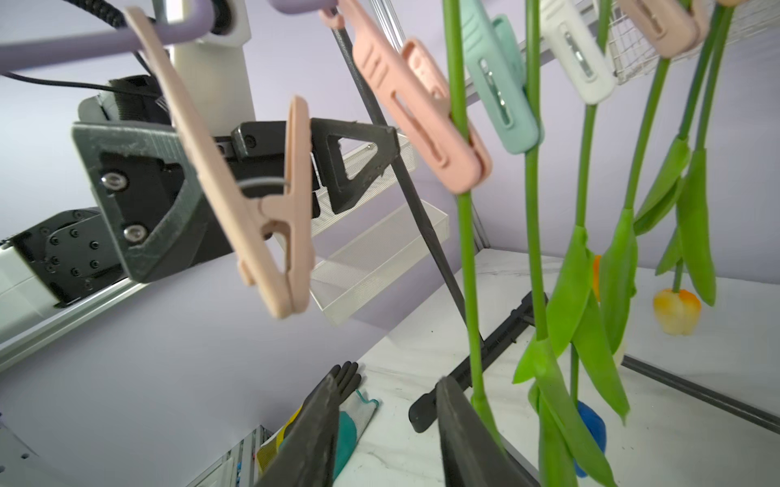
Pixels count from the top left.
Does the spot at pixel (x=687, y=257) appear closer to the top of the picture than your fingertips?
Yes

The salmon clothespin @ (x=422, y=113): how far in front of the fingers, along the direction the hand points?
About 1.2 inches

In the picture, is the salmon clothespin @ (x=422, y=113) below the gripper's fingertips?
No

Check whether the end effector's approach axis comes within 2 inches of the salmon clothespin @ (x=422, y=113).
No

